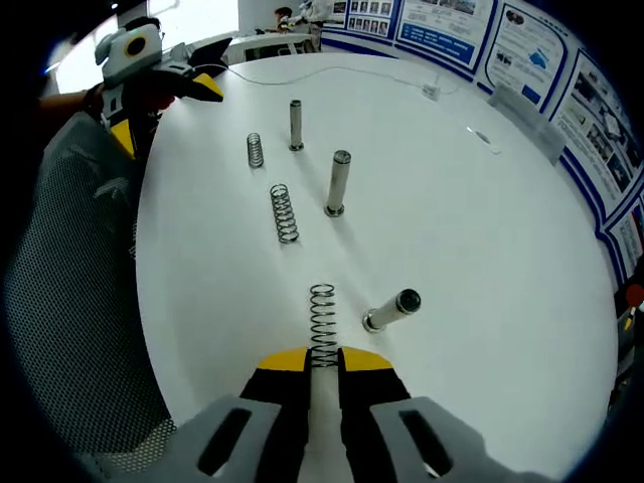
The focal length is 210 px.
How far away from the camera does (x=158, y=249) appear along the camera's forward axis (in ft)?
0.487

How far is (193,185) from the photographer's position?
0.185 m

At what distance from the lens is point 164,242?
0.500 ft

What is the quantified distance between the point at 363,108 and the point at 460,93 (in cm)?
61.1

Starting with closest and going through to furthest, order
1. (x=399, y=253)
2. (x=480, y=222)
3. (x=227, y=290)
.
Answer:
(x=227, y=290)
(x=399, y=253)
(x=480, y=222)

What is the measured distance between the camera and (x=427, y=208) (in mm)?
190

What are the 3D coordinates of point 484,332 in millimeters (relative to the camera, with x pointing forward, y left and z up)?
(133, -136, -72)

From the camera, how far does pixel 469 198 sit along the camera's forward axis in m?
0.206

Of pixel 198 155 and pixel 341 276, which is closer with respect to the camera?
pixel 341 276

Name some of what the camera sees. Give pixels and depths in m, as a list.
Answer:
- end spring [322, 321]: 0.135 m
- end pin [391, 311]: 0.094 m

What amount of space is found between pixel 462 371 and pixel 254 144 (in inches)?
11.56

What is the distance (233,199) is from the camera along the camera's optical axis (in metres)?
0.178

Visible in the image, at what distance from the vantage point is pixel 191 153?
21.2cm

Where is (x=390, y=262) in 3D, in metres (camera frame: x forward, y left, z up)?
(0.159, -0.051, -0.011)

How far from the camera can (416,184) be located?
0.670ft

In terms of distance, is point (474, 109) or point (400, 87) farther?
point (474, 109)

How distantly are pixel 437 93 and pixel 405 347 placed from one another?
531 mm

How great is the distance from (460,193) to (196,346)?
11.66 inches
